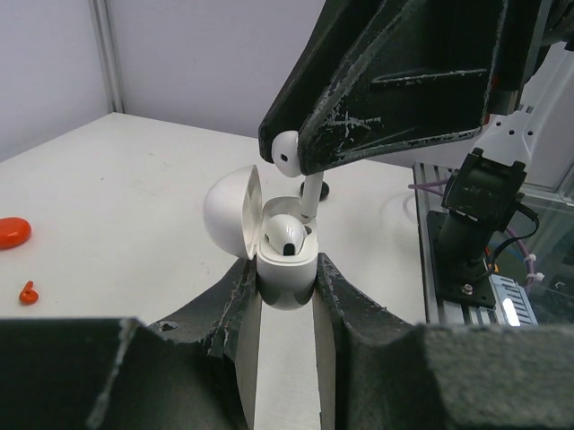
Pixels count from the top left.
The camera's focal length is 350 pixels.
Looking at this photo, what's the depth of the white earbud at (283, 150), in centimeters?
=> 11.5
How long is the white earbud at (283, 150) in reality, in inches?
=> 0.6
